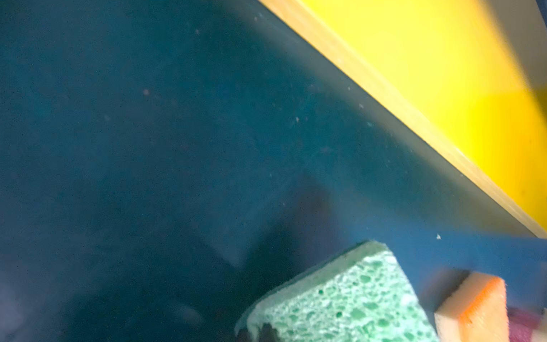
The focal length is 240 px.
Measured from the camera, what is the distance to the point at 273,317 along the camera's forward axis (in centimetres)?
7.9

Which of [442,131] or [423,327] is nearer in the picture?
[423,327]

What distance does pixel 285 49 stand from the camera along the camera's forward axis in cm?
12.0

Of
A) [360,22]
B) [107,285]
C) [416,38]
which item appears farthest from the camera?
[416,38]

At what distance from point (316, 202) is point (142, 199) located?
0.081 m

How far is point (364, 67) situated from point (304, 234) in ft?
0.283

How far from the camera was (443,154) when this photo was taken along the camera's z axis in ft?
0.643

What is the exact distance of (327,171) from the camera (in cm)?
13.0

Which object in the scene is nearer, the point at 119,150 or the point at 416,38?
the point at 119,150

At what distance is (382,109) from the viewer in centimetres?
16.0

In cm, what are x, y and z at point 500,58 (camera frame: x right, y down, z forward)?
(19.0, -8.6, 23.6)

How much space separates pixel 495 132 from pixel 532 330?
189mm

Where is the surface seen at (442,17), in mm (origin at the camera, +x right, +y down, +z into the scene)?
(107, -90, 179)

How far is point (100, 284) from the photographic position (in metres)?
0.069

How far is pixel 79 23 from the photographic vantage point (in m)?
0.074

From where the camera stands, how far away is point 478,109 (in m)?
0.209

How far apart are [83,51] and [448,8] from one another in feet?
0.705

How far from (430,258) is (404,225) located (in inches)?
1.68

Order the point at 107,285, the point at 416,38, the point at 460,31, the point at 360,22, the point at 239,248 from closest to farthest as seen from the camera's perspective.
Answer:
the point at 107,285
the point at 239,248
the point at 360,22
the point at 416,38
the point at 460,31

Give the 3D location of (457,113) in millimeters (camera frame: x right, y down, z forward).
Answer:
(128, -36, 189)

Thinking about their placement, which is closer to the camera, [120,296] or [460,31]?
[120,296]

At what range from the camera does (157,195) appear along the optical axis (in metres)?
0.082

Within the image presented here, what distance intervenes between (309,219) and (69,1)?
0.116 meters
